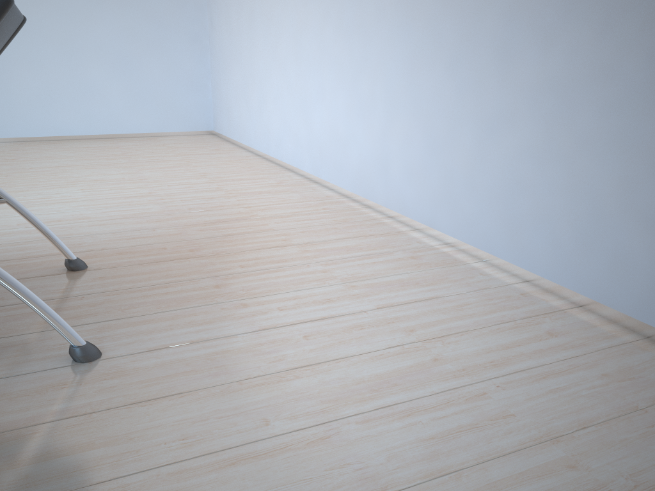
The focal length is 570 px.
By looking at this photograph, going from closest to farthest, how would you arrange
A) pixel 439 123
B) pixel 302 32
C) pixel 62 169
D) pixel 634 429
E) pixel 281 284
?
pixel 634 429 → pixel 281 284 → pixel 439 123 → pixel 302 32 → pixel 62 169

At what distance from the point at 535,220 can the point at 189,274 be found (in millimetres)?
1303

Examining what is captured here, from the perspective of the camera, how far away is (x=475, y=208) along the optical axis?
2363mm

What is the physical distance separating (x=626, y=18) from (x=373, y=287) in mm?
1148

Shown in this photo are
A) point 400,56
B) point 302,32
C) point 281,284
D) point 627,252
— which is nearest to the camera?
point 627,252

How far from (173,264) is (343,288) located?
710mm

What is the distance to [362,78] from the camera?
311 centimetres

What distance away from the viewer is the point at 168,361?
153 cm

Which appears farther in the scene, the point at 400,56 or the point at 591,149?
the point at 400,56

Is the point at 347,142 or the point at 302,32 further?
the point at 302,32

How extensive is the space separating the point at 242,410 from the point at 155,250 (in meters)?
1.29

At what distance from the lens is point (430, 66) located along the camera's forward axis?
253 centimetres

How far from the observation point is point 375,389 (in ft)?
4.64

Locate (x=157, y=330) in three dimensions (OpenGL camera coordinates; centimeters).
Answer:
(-51, -26, -171)

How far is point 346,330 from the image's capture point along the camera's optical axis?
172cm

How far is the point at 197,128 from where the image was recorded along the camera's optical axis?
20.6 ft

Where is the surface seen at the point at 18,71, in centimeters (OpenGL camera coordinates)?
(-295, 166, -542)

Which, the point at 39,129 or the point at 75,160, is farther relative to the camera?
the point at 39,129

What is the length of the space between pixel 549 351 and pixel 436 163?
118cm

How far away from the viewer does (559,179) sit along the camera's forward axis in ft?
6.36

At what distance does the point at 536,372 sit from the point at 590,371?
14 cm

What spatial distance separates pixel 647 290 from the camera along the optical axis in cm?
169

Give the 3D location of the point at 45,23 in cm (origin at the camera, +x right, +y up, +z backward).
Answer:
(-268, 211, -540)
